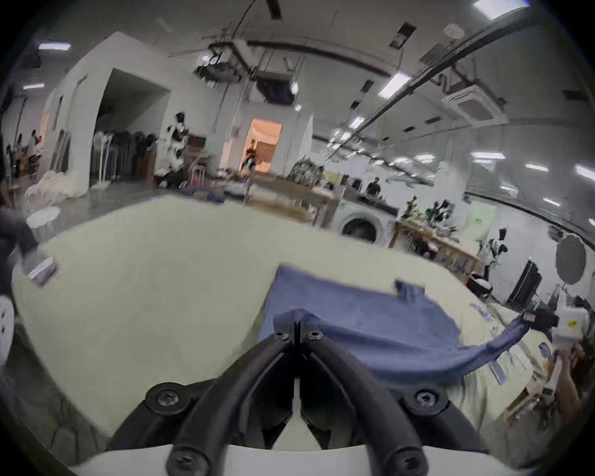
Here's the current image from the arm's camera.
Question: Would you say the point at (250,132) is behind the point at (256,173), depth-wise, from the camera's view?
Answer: Yep

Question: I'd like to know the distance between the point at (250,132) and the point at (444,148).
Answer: The actual distance between the point at (250,132) and the point at (444,148) is close to 24.6 ft.

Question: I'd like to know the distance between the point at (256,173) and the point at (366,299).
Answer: Straight-line distance, the point at (256,173) to the point at (366,299): 5.1 ft.

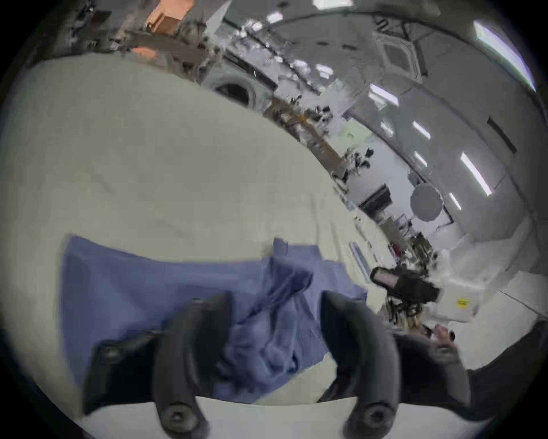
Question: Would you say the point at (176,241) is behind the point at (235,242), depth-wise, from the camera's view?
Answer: Nope

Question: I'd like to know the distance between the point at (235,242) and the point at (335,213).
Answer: The actual distance between the point at (235,242) and the point at (335,213) is close to 1.6 ft.

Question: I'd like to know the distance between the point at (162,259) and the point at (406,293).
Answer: Straight-line distance, the point at (162,259) to the point at (406,293): 1.1 ft.

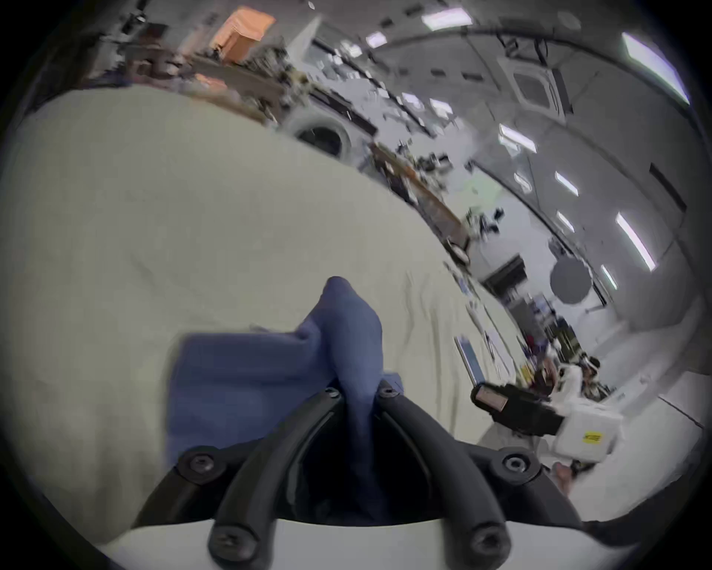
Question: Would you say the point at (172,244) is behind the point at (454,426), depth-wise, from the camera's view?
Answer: Nope

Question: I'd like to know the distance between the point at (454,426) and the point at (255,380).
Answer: The actual distance between the point at (454,426) and the point at (255,380) is close to 1.1 ft.

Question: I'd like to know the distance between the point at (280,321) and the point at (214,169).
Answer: Straight-line distance, the point at (280,321) to the point at (214,169): 1.0 ft.

